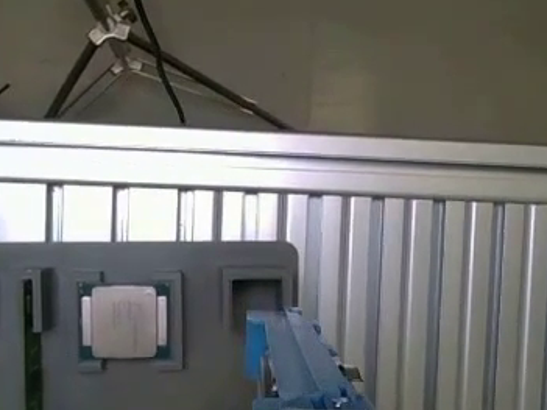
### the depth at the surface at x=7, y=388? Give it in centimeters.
Somewhere near 34.5 centimeters.

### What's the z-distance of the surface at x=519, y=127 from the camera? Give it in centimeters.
I'd say 131.8 centimeters.

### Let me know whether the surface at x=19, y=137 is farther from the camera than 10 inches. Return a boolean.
true

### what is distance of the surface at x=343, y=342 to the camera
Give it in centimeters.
It's roughly 39.2 centimeters from the lens.

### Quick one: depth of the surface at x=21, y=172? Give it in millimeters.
It's roughly 372 millimeters from the lens.

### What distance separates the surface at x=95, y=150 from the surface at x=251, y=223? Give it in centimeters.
10.6 centimeters or so.

